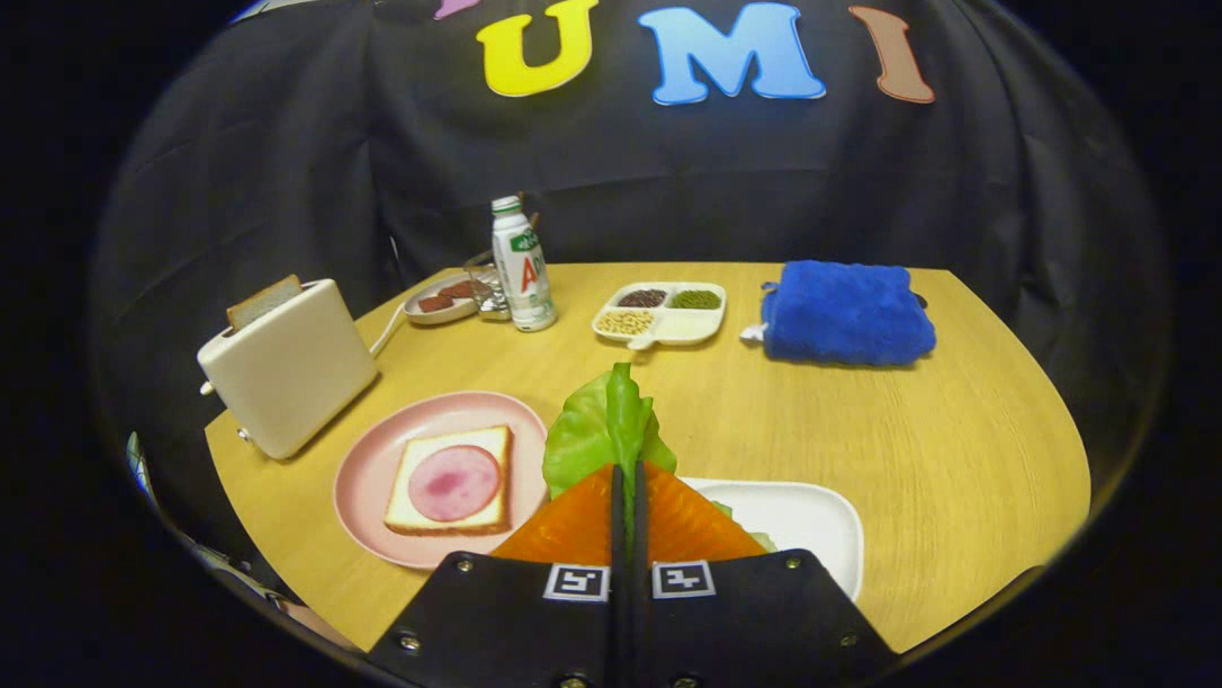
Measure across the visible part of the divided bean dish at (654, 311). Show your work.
Actual size ~ 16.0 cm
Opposite edges: (595, 315), (722, 315)
Size in pixels = 722 - 595 = 127 px
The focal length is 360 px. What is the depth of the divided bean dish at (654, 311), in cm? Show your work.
Depth = focal length * actual size / size in pixels = 360 * 16.0 / 127 = 45.4 cm
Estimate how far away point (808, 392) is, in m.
0.30
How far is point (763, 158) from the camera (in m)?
0.58
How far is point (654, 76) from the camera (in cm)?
54.7
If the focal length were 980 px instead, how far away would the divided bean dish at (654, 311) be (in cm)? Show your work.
Depth = focal length * actual size / size in pixels = 980 * 16.0 / 127 = 123.5 cm
